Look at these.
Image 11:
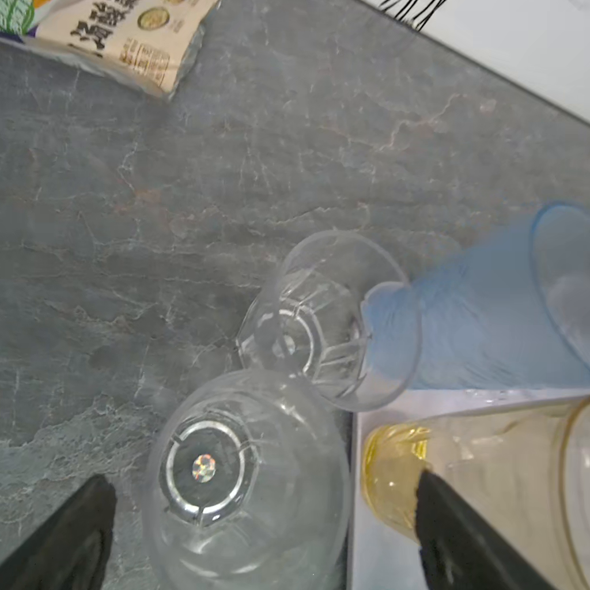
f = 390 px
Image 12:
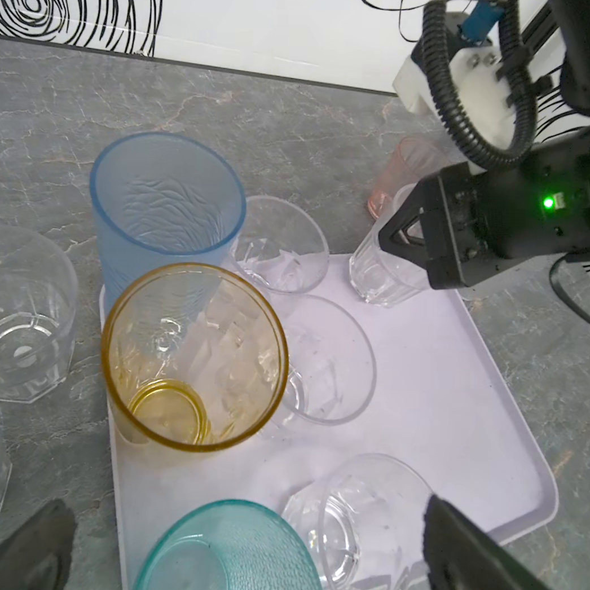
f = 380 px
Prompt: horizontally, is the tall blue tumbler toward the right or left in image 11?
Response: Right.

